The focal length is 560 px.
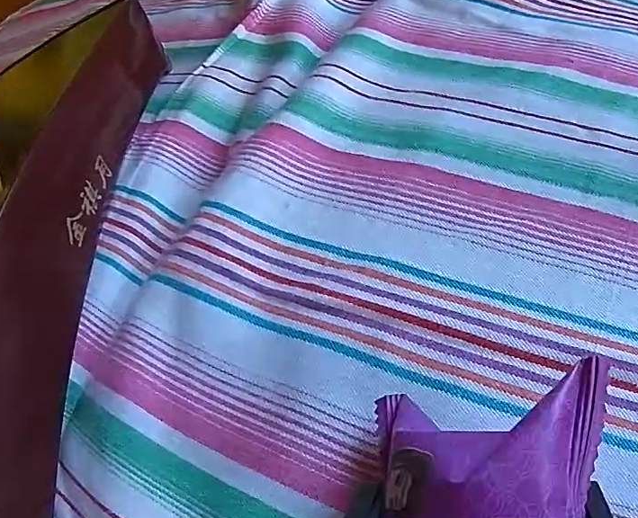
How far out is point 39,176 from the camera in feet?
0.603

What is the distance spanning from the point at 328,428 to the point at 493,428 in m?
0.043

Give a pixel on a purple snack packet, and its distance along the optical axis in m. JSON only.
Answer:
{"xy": [488, 514], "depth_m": 0.084}

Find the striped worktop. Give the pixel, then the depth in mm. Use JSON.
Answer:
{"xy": [569, 154], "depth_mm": 171}

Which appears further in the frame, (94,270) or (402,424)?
(94,270)

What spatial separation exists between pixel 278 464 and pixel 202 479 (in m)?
0.024

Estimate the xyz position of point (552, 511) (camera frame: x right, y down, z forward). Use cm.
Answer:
(3.9, 4.3, 8.1)

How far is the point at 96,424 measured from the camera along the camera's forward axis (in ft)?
0.541

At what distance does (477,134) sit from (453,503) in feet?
0.447

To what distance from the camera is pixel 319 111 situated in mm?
211

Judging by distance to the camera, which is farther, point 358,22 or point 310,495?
point 358,22

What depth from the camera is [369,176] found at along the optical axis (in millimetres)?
189

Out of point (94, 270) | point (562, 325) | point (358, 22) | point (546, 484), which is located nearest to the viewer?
point (546, 484)

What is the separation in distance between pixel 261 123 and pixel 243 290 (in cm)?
8.7

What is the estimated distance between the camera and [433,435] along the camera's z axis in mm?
101

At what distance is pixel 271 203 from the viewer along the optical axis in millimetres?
192

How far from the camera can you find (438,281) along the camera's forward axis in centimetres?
15.7

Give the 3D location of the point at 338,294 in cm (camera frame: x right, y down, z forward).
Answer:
(0.6, 1.0, 16.4)

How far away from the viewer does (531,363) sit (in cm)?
13.3
